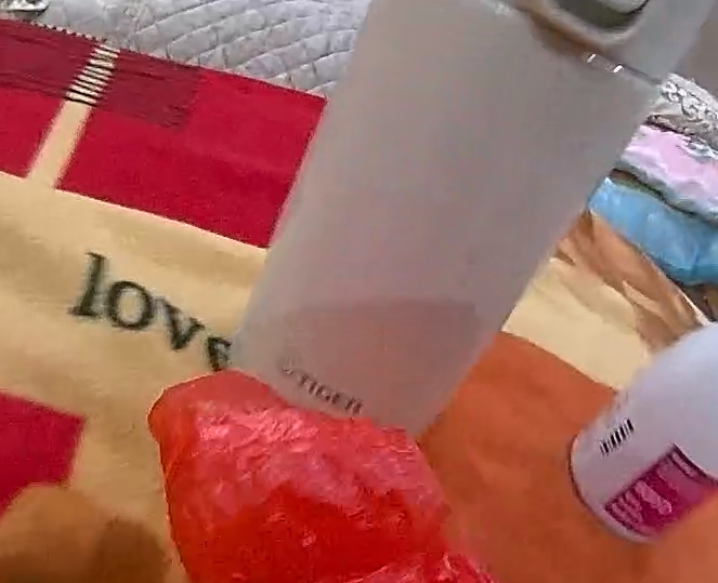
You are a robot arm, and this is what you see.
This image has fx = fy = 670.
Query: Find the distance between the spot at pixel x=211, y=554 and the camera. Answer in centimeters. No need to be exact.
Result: 10 cm
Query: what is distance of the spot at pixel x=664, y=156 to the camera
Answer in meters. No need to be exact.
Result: 0.82 m
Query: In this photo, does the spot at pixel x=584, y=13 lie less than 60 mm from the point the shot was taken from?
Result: no
